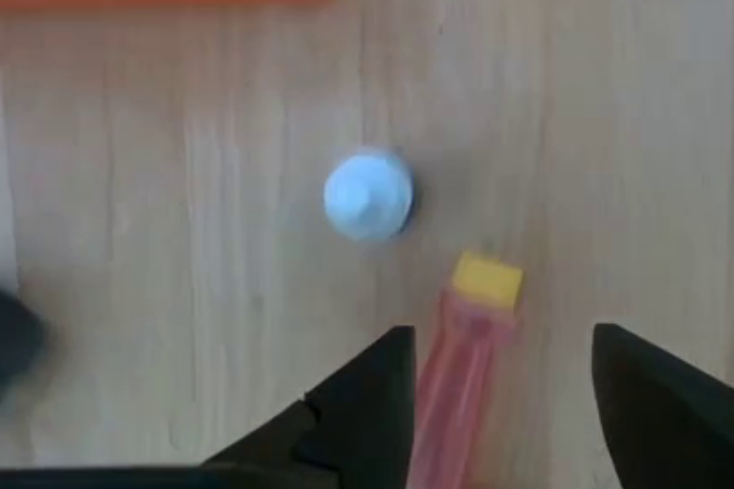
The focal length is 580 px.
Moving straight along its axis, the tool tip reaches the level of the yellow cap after 2.6 cm.
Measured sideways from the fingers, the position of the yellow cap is 0.1 cm to the left.
